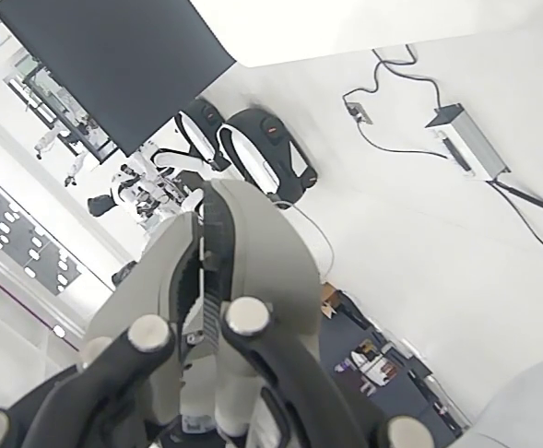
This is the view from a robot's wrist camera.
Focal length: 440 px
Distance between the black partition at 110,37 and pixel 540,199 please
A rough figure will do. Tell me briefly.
The vector from the black partition at 110,37 to pixel 540,199 has a length of 1.65 meters.
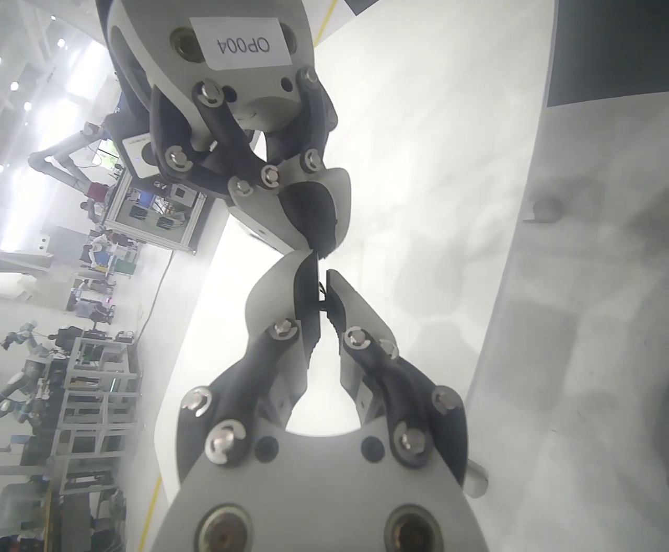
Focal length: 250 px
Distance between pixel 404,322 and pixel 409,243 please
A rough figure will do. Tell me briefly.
The vector from pixel 404,322 to pixel 409,243 has a length of 0.07 meters.
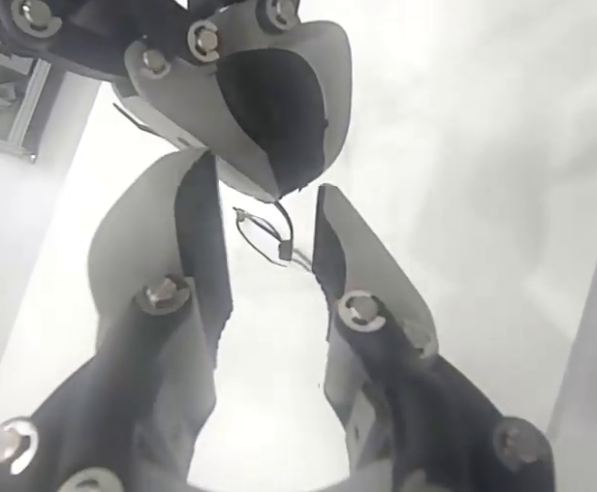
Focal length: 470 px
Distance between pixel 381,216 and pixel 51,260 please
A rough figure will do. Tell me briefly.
The vector from pixel 381,216 to pixel 51,260 has a length of 0.46 meters.
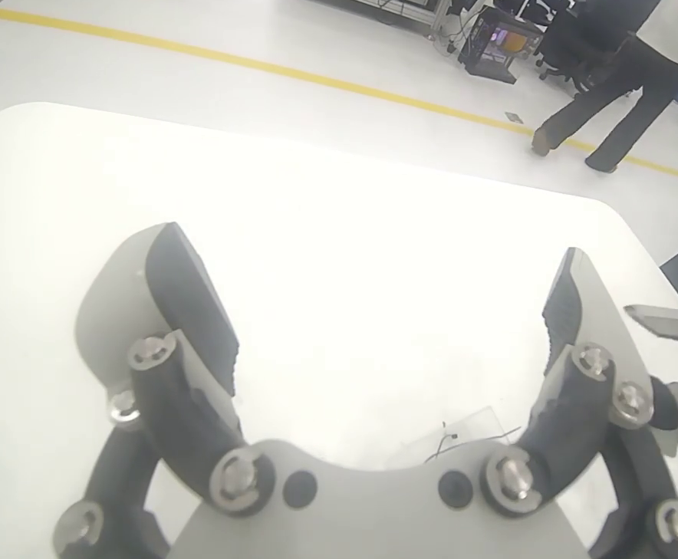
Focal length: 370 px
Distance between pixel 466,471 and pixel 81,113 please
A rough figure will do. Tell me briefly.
The vector from pixel 466,471 to pixel 81,113 has a length of 0.57 meters.
